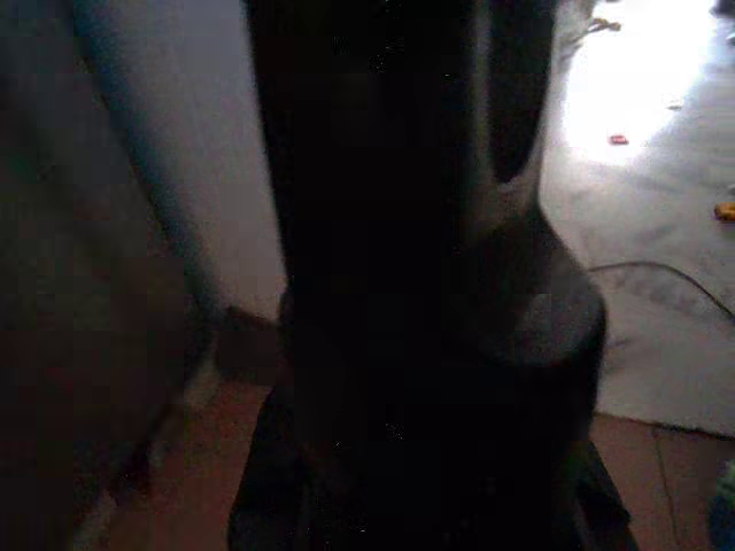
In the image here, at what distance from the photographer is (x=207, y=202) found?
32.41 inches

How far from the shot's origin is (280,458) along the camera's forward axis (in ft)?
0.228

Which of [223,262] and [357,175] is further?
[223,262]

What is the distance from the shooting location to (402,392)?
0.201 ft

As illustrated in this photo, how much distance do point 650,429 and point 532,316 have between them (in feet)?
2.963

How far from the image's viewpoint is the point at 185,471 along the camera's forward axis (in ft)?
2.722

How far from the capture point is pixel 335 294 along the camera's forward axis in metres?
0.067

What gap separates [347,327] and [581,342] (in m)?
0.032

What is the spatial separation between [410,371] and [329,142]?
47 millimetres

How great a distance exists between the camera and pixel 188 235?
884 mm

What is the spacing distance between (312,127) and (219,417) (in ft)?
2.992

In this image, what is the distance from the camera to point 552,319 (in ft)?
0.218

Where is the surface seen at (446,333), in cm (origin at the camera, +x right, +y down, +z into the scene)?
(1.0, 0.7, 6.3)

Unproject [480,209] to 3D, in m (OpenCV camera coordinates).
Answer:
(0.016, -0.010, 0.068)

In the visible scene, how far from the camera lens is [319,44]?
84 millimetres

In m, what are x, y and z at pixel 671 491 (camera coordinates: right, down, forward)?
(0.468, 0.333, 0.729)

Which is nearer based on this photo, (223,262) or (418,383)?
(418,383)

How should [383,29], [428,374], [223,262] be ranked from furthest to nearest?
[223,262], [383,29], [428,374]

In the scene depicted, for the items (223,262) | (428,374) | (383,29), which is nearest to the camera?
(428,374)

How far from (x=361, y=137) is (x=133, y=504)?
2.992 feet

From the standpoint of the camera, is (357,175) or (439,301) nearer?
(439,301)

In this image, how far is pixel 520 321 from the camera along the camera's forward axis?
6.5 centimetres
